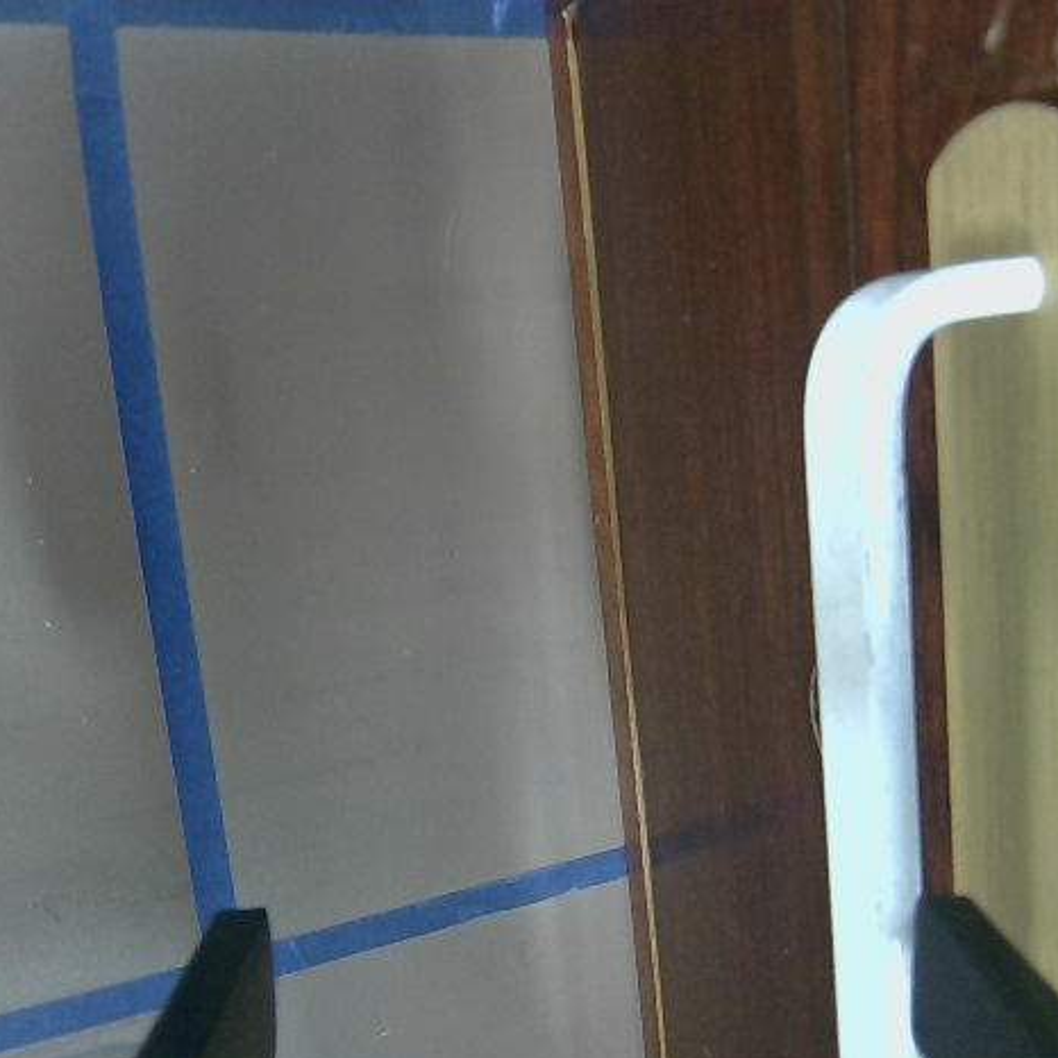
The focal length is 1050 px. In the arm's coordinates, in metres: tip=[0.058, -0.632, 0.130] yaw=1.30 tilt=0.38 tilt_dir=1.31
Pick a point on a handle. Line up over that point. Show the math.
Handle: pixel (868, 346)
Spot straight below the gripper: (369, 716)
Gap right in the image ~ 0.029 m
Gap up in the image ~ 0.085 m
Image right, in the arm's axes = (cos(yaw), sin(yaw)) = (cos(1.30), sin(1.30)) = (0.267, 0.964)
Image up, in the arm's axes = (-sin(yaw), cos(yaw)) = (-0.964, 0.267)
Move = gap right * image right + gap up * image up = 0.029 * (0.267, 0.964) + 0.085 * (-0.964, 0.267) = (-0.074, 0.051) m
New position = tip + move = (0.058, -0.632) + (-0.074, 0.051) = (-0.016, -0.581) m
Length of the move = sqrt((-0.074)**2 + 0.051**2) = 0.090 m
Lined up before moving (within 0.02 m)? 0.090 >= 0.02, so no
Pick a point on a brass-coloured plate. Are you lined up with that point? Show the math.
Brass-coloured plate: pixel (1013, 187)
Spot straight below the gripper: (369, 716)
Gap right in the image ~ 0.057 m
Gap up in the image ~ 0.108 m
Image right, in the arm's axes = (cos(yaw), sin(yaw)) = (cos(1.30), sin(1.30)) = (0.267, 0.964)
Image up, in the arm's axes = (-sin(yaw), cos(yaw)) = (-0.964, 0.267)
Move = gap right * image right + gap up * image up = 0.057 * (0.267, 0.964) + 0.108 * (-0.964, 0.267) = (-0.089, 0.084) m
New position = tip + move = (0.058, -0.632) + (-0.089, 0.084) = (-0.031, -0.548) m
Length of the move = sqrt((-0.089)**2 + 0.084**2) = 0.122 m
Lined up (within 0.02 m)? 0.122 >= 0.02, so no
